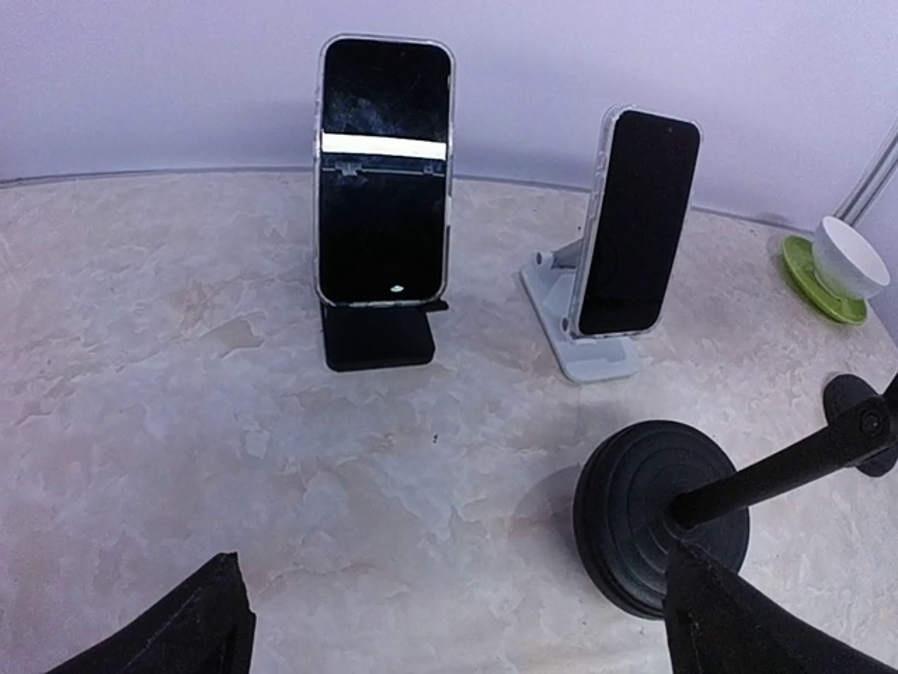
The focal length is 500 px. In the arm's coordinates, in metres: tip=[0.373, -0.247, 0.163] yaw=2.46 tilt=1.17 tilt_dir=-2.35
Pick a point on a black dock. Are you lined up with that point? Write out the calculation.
Black dock: at (380, 339)
Spot straight below the gripper: (384, 643)
Gap right in the image ≈ -0.013 m
Gap up in the image ≈ 0.183 m
Image right, in the arm's axes = (cos(yaw), sin(yaw)) = (cos(2.46), sin(2.46)) = (-0.777, 0.630)
Image up, in the arm's axes = (-sin(yaw), cos(yaw)) = (-0.630, -0.777)
Move = gap right × image right + gap up × image up = -0.013 × (-0.777, 0.630) + 0.183 × (-0.630, -0.777) = (-0.105, -0.150) m
New position = tip + move = (0.373, -0.247) + (-0.105, -0.150) = (0.268, -0.397) m
Length of the move = √((-0.105)² + (-0.150)²) = 0.183 m
Lined up (within 0.02 m)? 0.183 ≥ 0.02, so no
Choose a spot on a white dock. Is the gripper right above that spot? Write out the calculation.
White dock: at (601, 364)
Spot straight below the gripper: (384, 643)
Gap right in the image ≈ 0.142 m
Gap up in the image ≈ 0.182 m
Image right, in the arm's axes = (cos(yaw), sin(yaw)) = (cos(2.46), sin(2.46)) = (-0.777, 0.630)
Image up, in the arm's axes = (-sin(yaw), cos(yaw)) = (-0.630, -0.777)
Move = gap right × image right + gap up × image up = 0.142 × (-0.777, 0.630) + 0.182 × (-0.630, -0.777) = (-0.225, -0.052) m
New position = tip + move = (0.373, -0.247) + (-0.225, -0.052) = (0.148, -0.299) m
Length of the move = √((-0.225)² + (-0.052)²) = 0.231 m
Lined up (within 0.02 m)? 0.231 ≥ 0.02, so no
